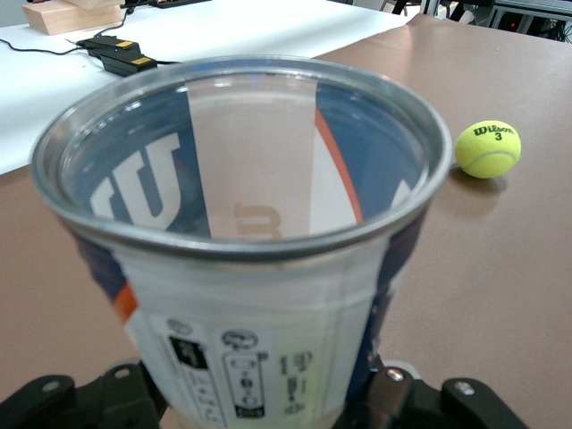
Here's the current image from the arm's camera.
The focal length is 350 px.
Query: Which side would I find the tennis ball on relative to my fingers, left or right?
A. left
B. right
Result: B.
Query: Please estimate how far the tennis ball lies ahead of the gripper tips along its pointing axis.
A. 4 centimetres
B. 13 centimetres
C. 24 centimetres
D. 7 centimetres
Result: C.
Query: What vertical jog, in the end effector's frame, puts the fingertips in line with the tennis ball?
A. down by 12 centimetres
B. up by 12 centimetres
Result: B.
